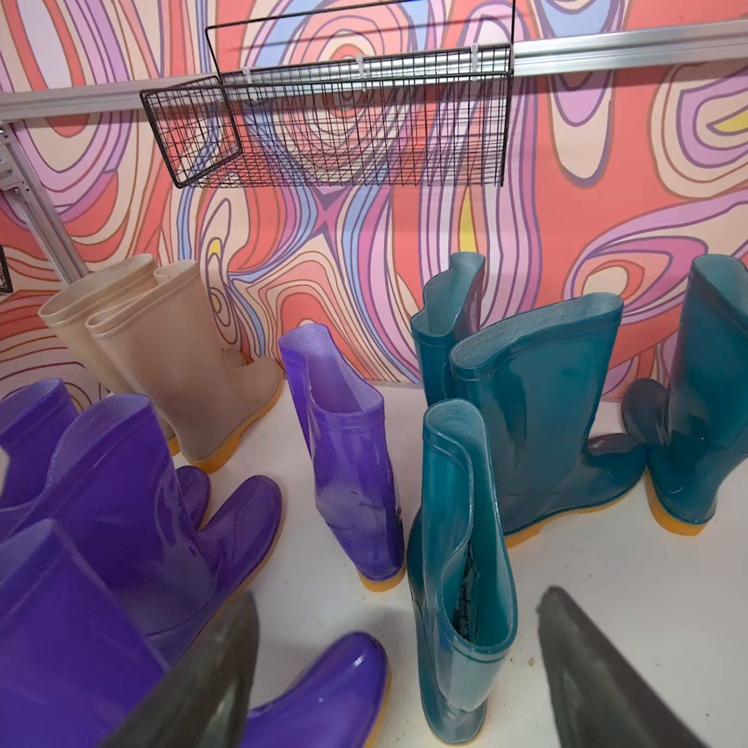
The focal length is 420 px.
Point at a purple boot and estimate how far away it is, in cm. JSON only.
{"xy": [338, 401], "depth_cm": 33.4}
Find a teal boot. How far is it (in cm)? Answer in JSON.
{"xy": [445, 320], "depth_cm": 40.3}
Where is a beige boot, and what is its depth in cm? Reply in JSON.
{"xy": [159, 338], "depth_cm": 53.0}
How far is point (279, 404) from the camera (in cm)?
76.0
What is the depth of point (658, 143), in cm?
50.8
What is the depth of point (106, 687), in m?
0.228
